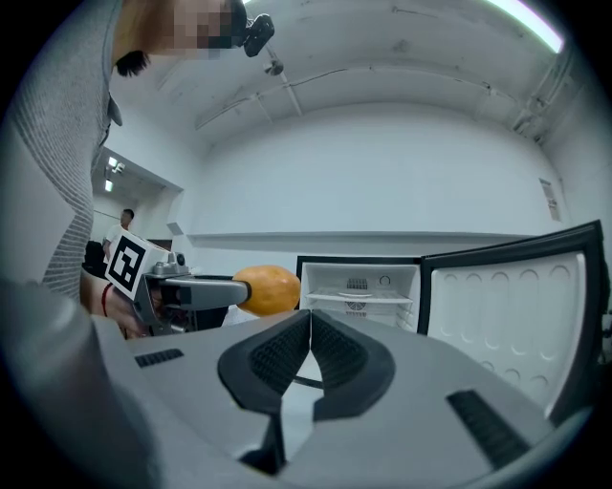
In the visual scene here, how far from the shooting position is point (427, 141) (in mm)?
1065

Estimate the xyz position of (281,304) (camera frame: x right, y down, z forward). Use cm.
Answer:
(-2.9, 7.2, 15.6)

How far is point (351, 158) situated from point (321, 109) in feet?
3.59

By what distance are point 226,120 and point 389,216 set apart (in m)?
2.95

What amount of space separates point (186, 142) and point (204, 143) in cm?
39.1

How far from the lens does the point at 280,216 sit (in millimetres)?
1420

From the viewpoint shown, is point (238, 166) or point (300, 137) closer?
point (300, 137)

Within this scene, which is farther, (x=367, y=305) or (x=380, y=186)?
(x=380, y=186)

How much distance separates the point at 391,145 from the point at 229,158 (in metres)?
2.35

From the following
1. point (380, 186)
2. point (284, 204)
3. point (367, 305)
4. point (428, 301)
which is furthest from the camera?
point (284, 204)

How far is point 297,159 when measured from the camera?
1511 millimetres

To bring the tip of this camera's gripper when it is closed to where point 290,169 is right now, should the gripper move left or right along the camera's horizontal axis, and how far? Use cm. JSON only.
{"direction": "left", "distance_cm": 18.2}

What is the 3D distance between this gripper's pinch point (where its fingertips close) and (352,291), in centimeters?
58.0

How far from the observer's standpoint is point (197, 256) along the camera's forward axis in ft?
6.46

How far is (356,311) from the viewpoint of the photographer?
0.59 meters

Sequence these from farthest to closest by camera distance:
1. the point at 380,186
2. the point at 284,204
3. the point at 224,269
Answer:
the point at 224,269
the point at 284,204
the point at 380,186

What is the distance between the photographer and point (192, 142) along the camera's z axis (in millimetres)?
2029

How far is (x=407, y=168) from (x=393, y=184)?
0.25 metres

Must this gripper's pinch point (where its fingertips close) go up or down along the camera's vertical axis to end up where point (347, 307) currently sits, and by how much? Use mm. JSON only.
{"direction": "down", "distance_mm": 245}

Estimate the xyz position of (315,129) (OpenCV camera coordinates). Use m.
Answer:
(0.100, -1.401, 1.544)

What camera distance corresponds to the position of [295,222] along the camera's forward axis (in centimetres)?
135.2

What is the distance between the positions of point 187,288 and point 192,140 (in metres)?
3.46

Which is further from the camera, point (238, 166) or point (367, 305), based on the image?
point (238, 166)

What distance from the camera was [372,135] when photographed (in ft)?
4.20

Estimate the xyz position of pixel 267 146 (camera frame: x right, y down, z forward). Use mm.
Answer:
(-550, -1308, 1752)

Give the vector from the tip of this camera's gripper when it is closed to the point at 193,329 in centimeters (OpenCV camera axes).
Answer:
(-14.0, 6.2, 3.5)

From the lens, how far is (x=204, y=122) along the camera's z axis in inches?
73.37
